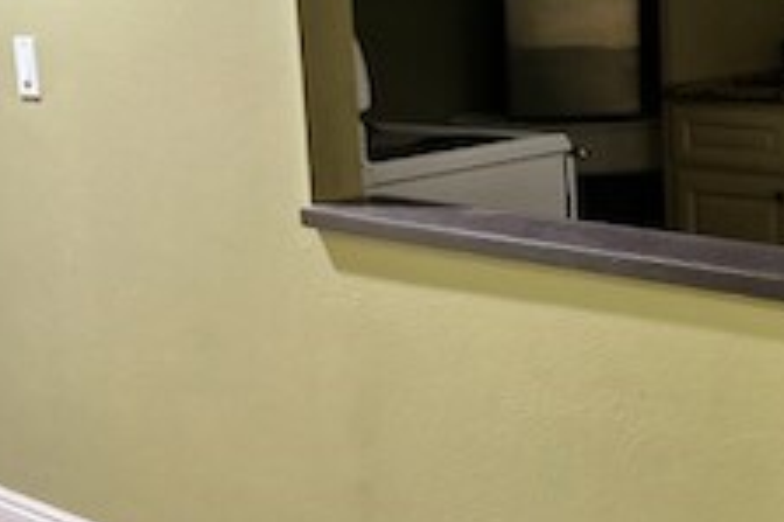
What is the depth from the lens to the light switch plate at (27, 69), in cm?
346.2
